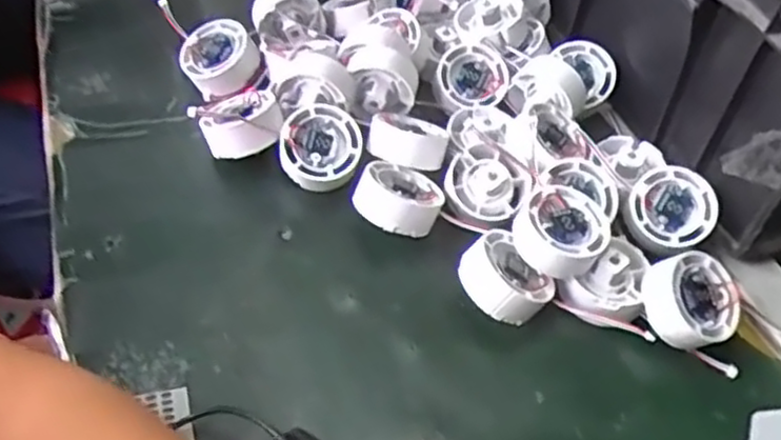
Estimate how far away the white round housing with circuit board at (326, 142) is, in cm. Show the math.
Opposite edges: (320, 103), (320, 192)
Actual size ≈ 6.1 cm
Size in pixels = 192 − 103 = 89 px
Focal length ≈ 740 px
Depth = focal length × actual size ÷ size in pixels = 740 × 6.1 ÷ 89 = 50.7 cm
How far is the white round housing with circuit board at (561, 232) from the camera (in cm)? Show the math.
Opposite edges: (511, 232), (611, 232)
Actual size ≈ 6.1 cm
Size in pixels = 611 − 511 = 100 px
Depth = focal length × actual size ÷ size in pixels = 740 × 6.1 ÷ 100 = 45.1 cm
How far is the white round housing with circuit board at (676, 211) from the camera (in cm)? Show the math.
Opposite edges: (621, 211), (719, 211)
Actual size ≈ 6.6 cm
Size in pixels = 719 − 621 = 98 px
Depth = focal length × actual size ÷ size in pixels = 740 × 6.6 ÷ 98 = 49.8 cm
